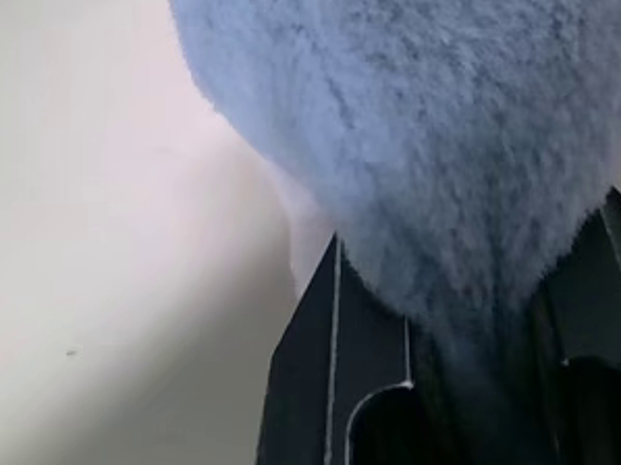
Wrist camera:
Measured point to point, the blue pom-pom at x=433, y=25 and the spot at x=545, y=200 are 17 mm apart.
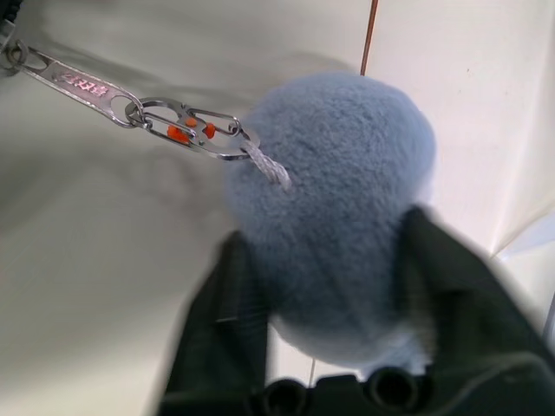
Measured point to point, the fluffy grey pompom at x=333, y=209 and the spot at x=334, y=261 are 12 mm apart.
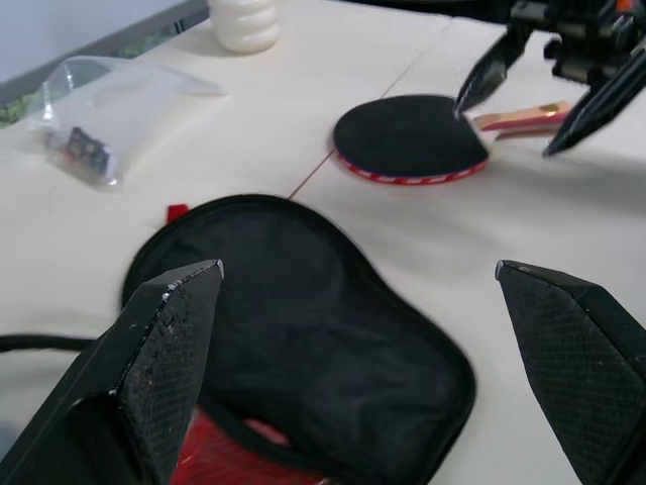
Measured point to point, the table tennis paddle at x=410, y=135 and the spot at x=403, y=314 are 214 mm apart.
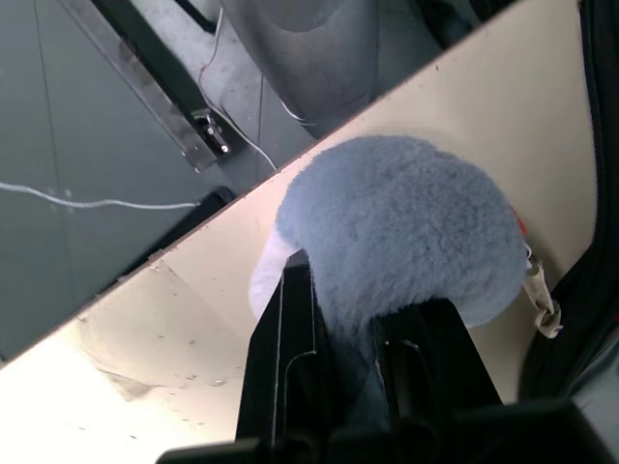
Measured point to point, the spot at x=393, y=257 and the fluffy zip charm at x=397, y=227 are 6 mm apart.
